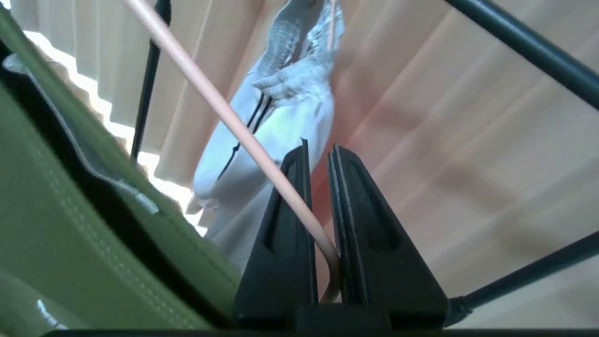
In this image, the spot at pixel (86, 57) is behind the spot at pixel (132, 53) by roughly 13.3 centimeters.
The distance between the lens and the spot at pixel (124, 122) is 108.9 centimeters.
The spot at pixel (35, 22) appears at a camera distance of 106.1 centimeters.
